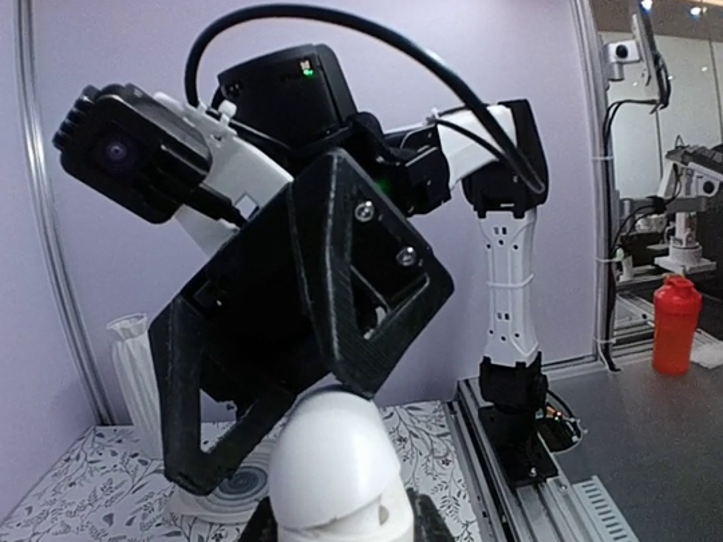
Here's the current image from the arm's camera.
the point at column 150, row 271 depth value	30.4 in
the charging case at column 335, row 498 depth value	2.5 in
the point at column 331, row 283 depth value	4.4 in
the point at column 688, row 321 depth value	25.6 in
